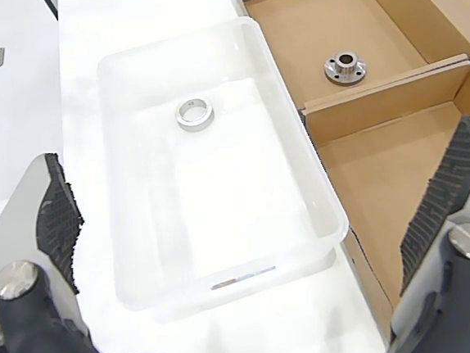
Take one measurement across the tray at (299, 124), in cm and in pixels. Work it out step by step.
Actual size ~ 31.0 cm
Opposite edges: (166, 38), (243, 298)
Apparent size = sqrt((243 - 166)**2 + (298 - 38)**2) = 271 px
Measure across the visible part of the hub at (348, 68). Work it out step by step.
Actual size ~ 5.6 cm
Opposite edges: (324, 68), (366, 68)
Apparent size = 366 - 324 = 42 px
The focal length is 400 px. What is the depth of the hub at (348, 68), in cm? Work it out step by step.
Distance from the camera = focal length * actual size / apparent size = 400 * 5.6 / 42 = 53.3 cm
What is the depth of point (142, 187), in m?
0.476
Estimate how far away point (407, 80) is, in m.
0.449
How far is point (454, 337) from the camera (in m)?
0.064
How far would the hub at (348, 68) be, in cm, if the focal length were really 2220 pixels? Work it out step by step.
Distance from the camera = focal length * actual size / apparent size = 2220 * 5.6 / 42 = 296.0 cm
